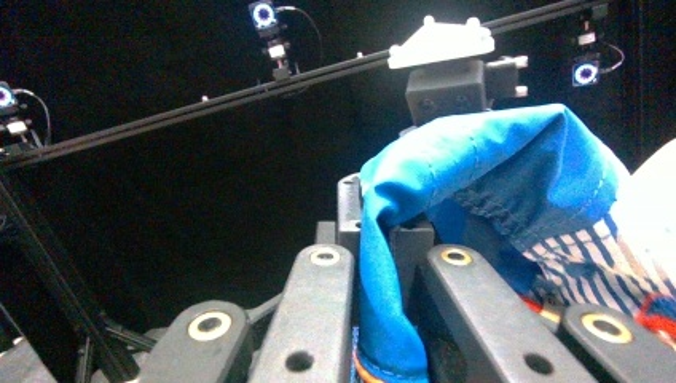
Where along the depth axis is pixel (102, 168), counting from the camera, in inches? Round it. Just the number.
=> 47
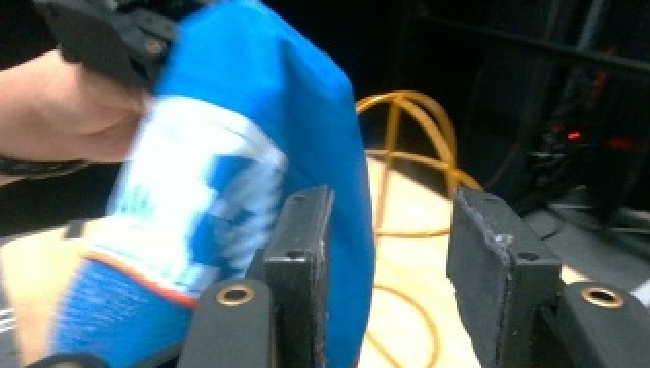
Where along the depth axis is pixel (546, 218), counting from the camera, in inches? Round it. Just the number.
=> 75
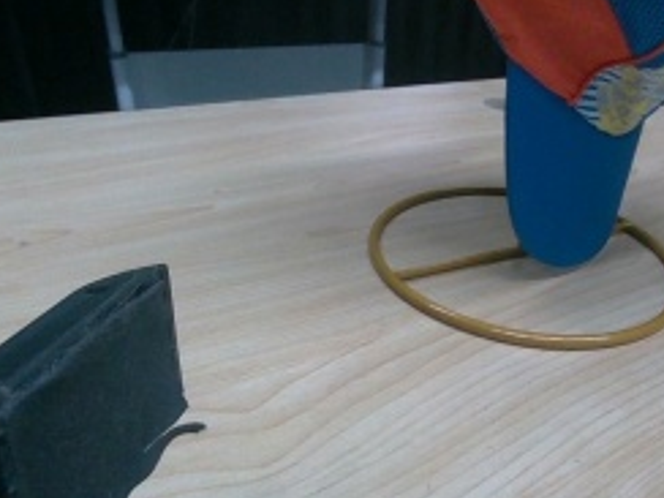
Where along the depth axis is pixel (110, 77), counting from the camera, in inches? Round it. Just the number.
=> 64
